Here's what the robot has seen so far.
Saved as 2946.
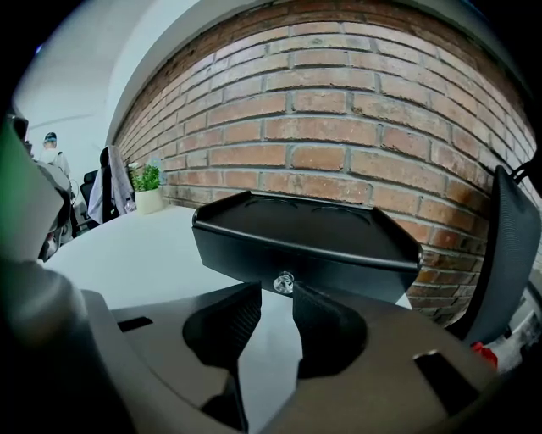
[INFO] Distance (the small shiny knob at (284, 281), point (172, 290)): 14.5 centimeters
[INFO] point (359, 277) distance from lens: 8.9 centimeters
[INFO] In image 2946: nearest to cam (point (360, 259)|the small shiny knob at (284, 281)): point (360, 259)
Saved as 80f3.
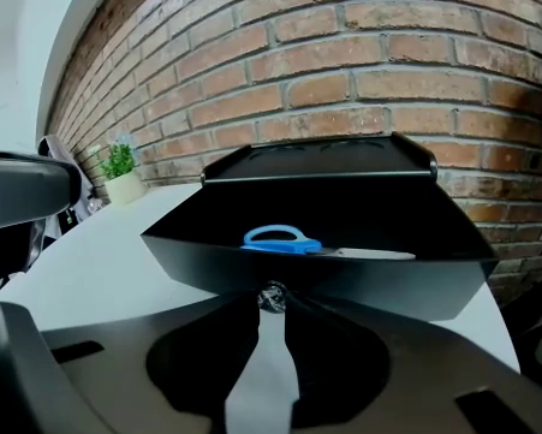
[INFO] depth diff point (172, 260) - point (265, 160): -7.8 centimeters
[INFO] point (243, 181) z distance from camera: 18.8 centimeters
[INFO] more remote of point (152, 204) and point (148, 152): point (148, 152)
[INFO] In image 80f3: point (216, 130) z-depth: 38.2 centimeters
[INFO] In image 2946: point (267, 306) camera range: 11.9 centimeters
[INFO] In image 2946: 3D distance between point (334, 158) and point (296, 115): 12.1 centimeters
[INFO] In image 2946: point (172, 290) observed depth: 12.5 centimeters
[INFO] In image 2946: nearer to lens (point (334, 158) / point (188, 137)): point (334, 158)
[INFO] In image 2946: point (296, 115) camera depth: 22.6 centimeters
